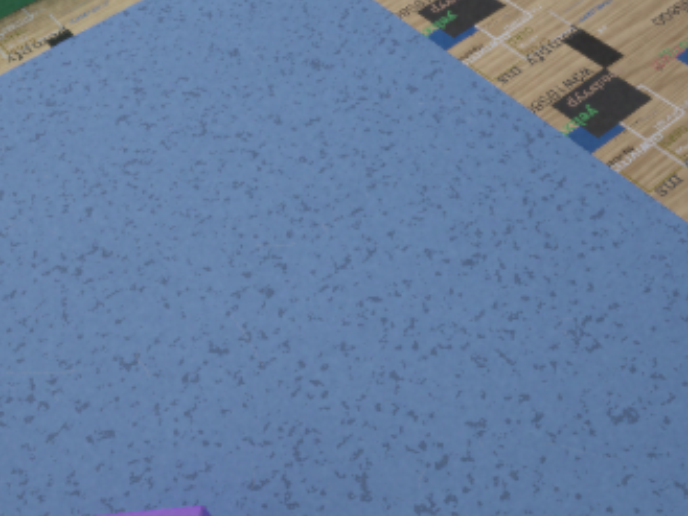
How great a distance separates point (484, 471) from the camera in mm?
377

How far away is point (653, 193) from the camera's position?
3.968 ft

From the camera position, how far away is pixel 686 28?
140.8 centimetres

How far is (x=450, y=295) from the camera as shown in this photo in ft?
1.428

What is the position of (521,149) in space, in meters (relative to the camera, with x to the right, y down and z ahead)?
(0.106, -0.065, 0.489)

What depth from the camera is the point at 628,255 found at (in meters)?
0.437

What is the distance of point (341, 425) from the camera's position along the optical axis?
0.399 m

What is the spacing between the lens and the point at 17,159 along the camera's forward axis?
1.749 feet

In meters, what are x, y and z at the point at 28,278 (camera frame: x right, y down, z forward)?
(-0.178, 0.012, 0.475)

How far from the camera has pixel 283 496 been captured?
1.254ft

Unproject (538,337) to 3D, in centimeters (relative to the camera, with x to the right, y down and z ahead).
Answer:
(9.9, 4.0, 41.4)

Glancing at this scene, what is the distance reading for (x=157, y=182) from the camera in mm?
508
